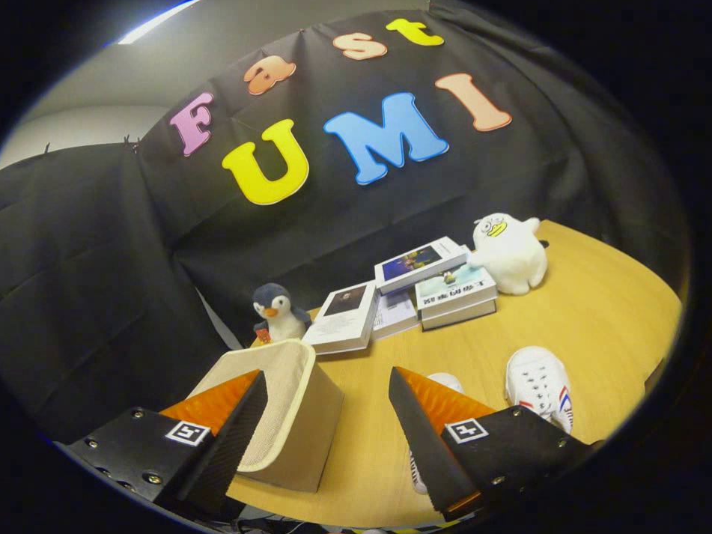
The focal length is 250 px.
Query: How much more distant than the white duck plush seen at x=509, y=252 is point x=177, y=120? Tell me briefly.
Result: Around 10.8in deeper.
Query: Roughly how far is the white duck plush seen at x=509, y=252 from the small penguin plush seen at x=279, y=312 in the actual scene? Tell me briefly.
Result: approx 22.7in
Query: How much farther than the beige fabric storage box seen at x=292, y=417 is the small penguin plush seen at x=279, y=312 from the camera? Answer in a sentence.
Result: Depth difference is 15.4in.
Query: camera to point x=390, y=127 distance pls
Tell me briefly.
Result: Maybe 27.7in.
Query: Work out how far point x=356, y=219 is from the camera's viewpoint. Tell me briefly.
Result: 34.0in or so.
Query: the depth at point x=293, y=352? Tell me briefly.
Result: Approximately 14.7in.
Query: If you measured straight from the beige fabric storage box seen at x=292, y=417 to point x=390, y=127 with a ruler, what would you get? Tell me briefly.
Result: Somewhere around 35.5in.
